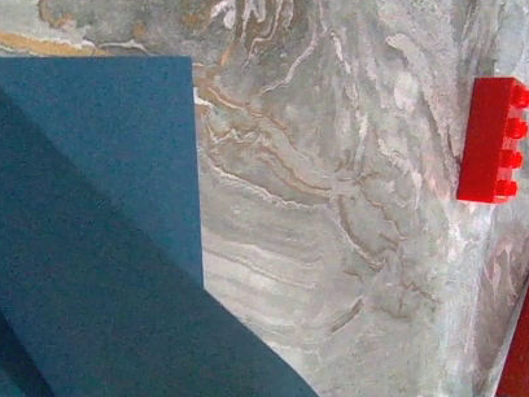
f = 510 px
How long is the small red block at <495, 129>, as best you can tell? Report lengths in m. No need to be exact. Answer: Approximately 0.06 meters
